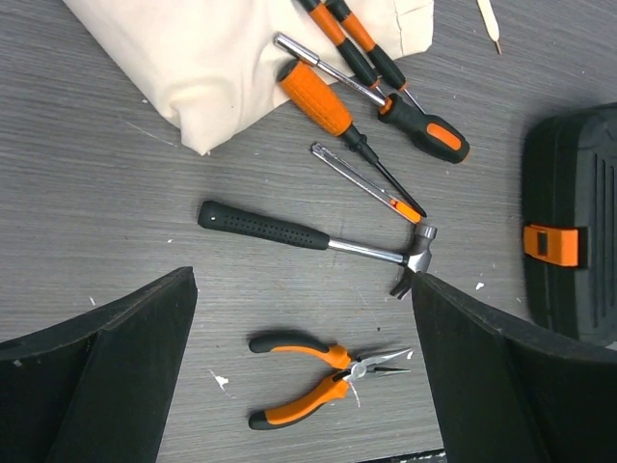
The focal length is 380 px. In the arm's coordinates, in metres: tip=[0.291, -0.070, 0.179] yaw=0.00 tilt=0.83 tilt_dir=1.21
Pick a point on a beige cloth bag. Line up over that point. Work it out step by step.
Beige cloth bag: pixel (202, 58)
Going straight down, the gripper lands at: (233, 232)
Error right in the image ~ -0.023 m
Error up in the image ~ 0.118 m
Image right, in the arm's axes = (cos(yaw), sin(yaw)) = (cos(0.00), sin(0.00)) = (1.000, 0.000)
Image up, in the arm's axes = (-sin(yaw), cos(yaw)) = (0.000, 1.000)
Move = error right * image right + error up * image up = -0.023 * (1.000, 0.000) + 0.118 * (0.000, 1.000) = (-0.023, 0.118) m
New position = tip + move = (0.291, -0.070) + (-0.023, 0.118) = (0.268, 0.048) m
Length of the move = sqrt((-0.023)**2 + 0.118**2) = 0.120 m
Already lined up (within 0.02 m)? 0.120 >= 0.02, so no
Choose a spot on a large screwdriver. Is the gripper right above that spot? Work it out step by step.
Large screwdriver: pixel (307, 91)
Going straight down, the gripper lands at: (233, 232)
Error right in the image ~ 0.053 m
Error up in the image ~ 0.105 m
Image right, in the arm's axes = (cos(yaw), sin(yaw)) = (cos(0.00), sin(0.00)) = (1.000, 0.000)
Image up, in the arm's axes = (-sin(yaw), cos(yaw)) = (0.000, 1.000)
Move = error right * image right + error up * image up = 0.053 * (1.000, 0.000) + 0.105 * (0.000, 1.000) = (0.053, 0.105) m
New position = tip + move = (0.291, -0.070) + (0.053, 0.105) = (0.344, 0.035) m
Length of the move = sqrt(0.053**2 + 0.105**2) = 0.118 m
Lined up (within 0.02 m)? 0.118 >= 0.02, so no
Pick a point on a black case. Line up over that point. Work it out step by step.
Black case: pixel (571, 149)
Going straight down, the gripper lands at: (233, 232)
Error right in the image ~ 0.304 m
Error up in the image ~ 0.071 m
Image right, in the arm's axes = (cos(yaw), sin(yaw)) = (cos(0.00), sin(0.00)) = (1.000, 0.000)
Image up, in the arm's axes = (-sin(yaw), cos(yaw)) = (0.000, 1.000)
Move = error right * image right + error up * image up = 0.304 * (1.000, 0.000) + 0.071 * (0.000, 1.000) = (0.304, 0.071) m
New position = tip + move = (0.291, -0.070) + (0.304, 0.071) = (0.595, 0.001) m
Length of the move = sqrt(0.304**2 + 0.071**2) = 0.312 m
Already lined up (within 0.02 m)? 0.312 >= 0.02, so no
